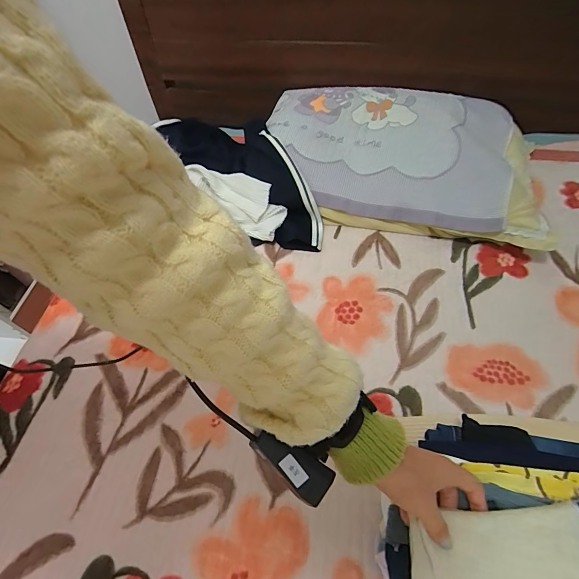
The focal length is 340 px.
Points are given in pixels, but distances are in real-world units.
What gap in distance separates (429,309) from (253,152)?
496mm

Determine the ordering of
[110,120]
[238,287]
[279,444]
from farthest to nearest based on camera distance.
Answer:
[279,444] > [238,287] > [110,120]

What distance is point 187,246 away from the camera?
0.203 m

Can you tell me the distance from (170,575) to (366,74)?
108.1 centimetres

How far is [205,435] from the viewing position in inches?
19.97

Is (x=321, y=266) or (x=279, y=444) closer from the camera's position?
(x=279, y=444)

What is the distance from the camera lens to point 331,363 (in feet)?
0.865

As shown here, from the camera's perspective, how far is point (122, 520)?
44.9 centimetres

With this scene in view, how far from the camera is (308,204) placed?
2.372 ft

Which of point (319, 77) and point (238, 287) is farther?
point (319, 77)

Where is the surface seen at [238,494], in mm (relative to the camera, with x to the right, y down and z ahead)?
(-70, 282, 464)

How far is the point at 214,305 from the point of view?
22.0 centimetres

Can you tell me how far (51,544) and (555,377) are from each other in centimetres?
76.9

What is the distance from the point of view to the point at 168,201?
19.6 centimetres

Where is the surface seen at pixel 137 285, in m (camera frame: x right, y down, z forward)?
(-0.089, -0.002, 0.198)

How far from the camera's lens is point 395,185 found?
2.338 ft

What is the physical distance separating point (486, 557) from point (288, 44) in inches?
37.87

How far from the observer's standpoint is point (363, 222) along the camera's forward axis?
28.99 inches

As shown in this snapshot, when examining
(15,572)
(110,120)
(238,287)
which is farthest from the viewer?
(15,572)

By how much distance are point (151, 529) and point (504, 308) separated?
66.4 centimetres

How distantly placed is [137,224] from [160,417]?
1.419ft

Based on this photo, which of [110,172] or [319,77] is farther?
[319,77]

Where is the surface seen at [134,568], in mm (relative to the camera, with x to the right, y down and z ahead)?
(-195, 349, 423)
